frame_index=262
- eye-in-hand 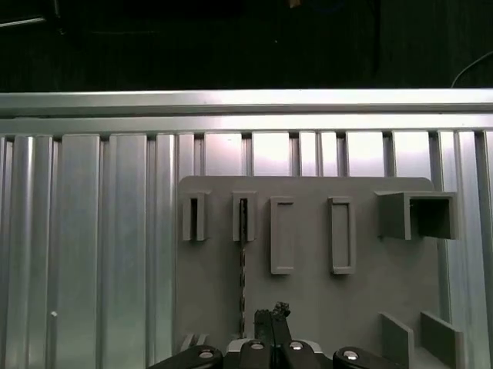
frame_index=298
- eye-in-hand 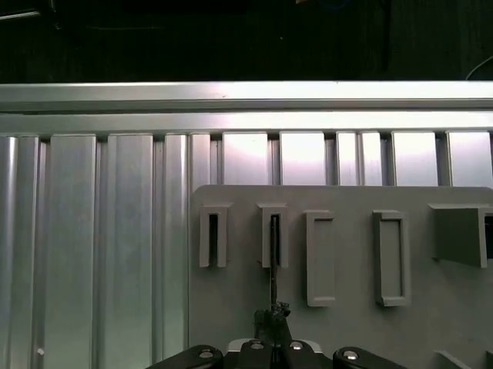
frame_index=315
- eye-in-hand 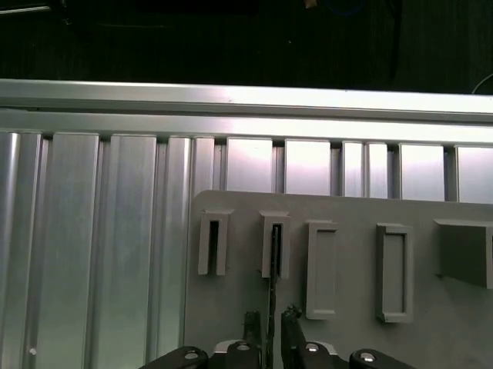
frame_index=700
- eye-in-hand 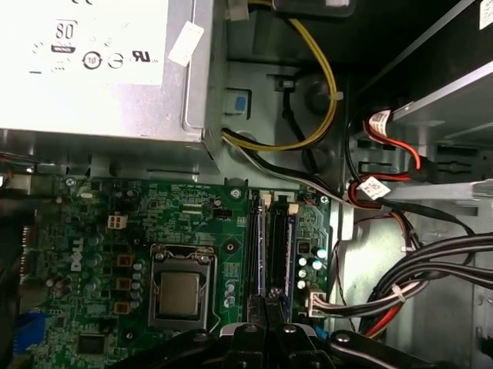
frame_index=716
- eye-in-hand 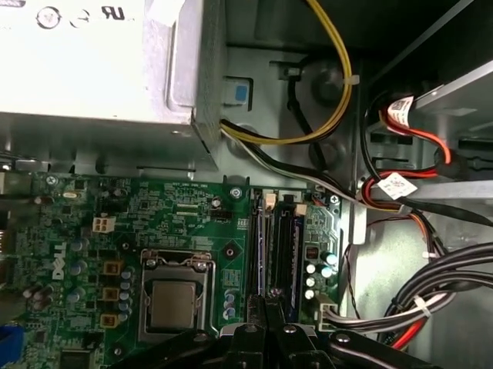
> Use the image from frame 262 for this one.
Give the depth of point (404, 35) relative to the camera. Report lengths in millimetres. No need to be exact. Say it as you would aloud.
One thousand seventy-seven millimetres
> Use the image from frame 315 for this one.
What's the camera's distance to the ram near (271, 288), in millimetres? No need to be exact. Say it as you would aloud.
One hundred seventy-eight millimetres
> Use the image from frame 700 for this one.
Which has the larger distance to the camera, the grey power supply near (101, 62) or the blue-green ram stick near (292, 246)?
The blue-green ram stick
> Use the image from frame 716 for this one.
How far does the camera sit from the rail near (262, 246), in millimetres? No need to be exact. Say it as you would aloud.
Two hundred eighteen millimetres
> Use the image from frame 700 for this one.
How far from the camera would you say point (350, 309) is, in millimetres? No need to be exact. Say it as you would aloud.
Two hundred five millimetres
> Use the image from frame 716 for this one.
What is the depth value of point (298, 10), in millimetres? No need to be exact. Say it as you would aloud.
One hundred eighty-eight millimetres
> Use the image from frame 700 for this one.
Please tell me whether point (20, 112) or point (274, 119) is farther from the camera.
Point (274, 119)
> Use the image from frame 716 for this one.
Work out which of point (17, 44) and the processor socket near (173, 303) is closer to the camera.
Point (17, 44)
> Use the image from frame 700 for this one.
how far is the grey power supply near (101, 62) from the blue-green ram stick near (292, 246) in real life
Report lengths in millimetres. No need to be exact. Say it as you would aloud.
One hundred seventy-seven millimetres
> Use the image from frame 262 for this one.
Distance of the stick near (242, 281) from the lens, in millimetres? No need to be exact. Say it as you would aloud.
Two hundred thirty-two millimetres
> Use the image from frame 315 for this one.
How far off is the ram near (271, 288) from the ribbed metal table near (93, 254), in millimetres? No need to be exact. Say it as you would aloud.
One hundred seventeen millimetres
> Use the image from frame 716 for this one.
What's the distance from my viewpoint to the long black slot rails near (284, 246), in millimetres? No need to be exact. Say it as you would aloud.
Two hundred thirteen millimetres
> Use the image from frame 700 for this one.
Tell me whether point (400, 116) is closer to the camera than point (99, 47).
No
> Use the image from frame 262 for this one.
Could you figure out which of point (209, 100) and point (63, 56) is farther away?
Point (63, 56)
